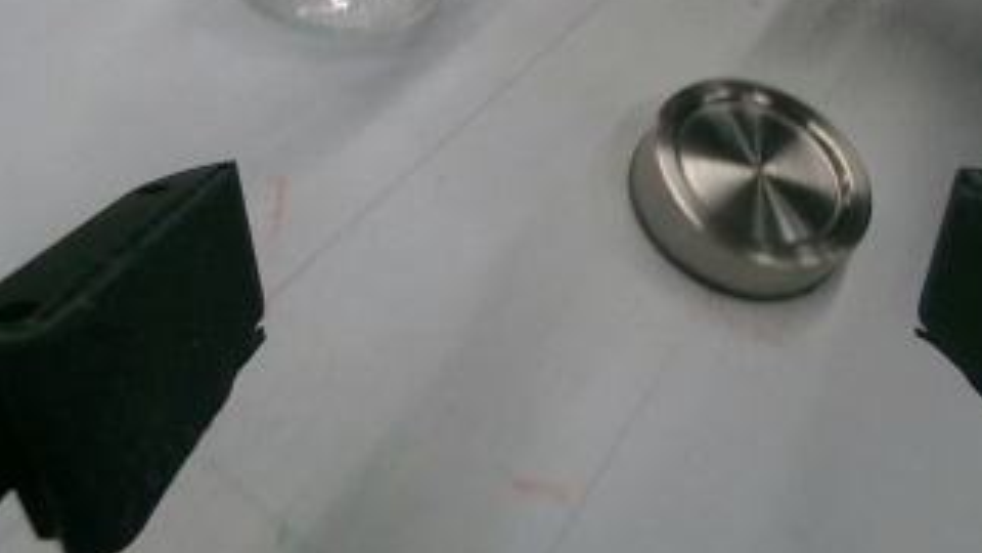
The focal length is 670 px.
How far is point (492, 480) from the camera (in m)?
0.154
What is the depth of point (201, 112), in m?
0.191
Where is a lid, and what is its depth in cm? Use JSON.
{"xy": [750, 188], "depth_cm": 19.6}
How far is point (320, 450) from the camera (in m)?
0.149
